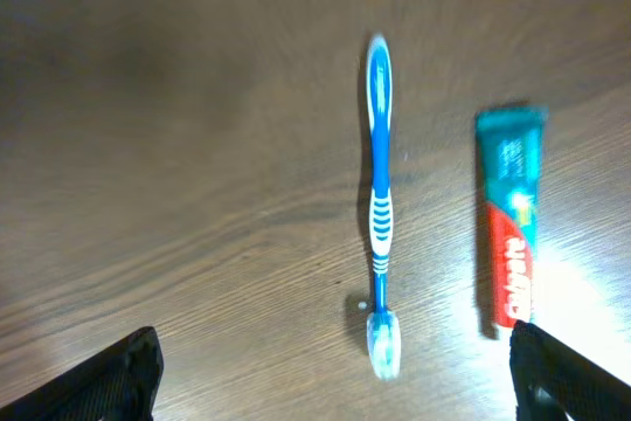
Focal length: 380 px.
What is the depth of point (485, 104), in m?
0.218
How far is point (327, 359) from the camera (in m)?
0.245
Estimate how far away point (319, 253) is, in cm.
23.3
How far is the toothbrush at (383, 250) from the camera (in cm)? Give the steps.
Real span ≈ 20.1 cm
Endpoints: (382, 36), (384, 379)
Span in the image = √((384 - 382)² + (379 - 36)²) = 343 px
Depth = focal length × real span / span in the image = 380 × 20.1 / 343 = 22.3 cm
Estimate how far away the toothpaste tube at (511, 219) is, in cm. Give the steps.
Real span ≈ 12.7 cm
Endpoints: (511, 108), (511, 326)
Span in the image = 326 - 108 = 218 px
Depth = focal length × real span / span in the image = 380 × 12.7 / 218 = 22.1 cm
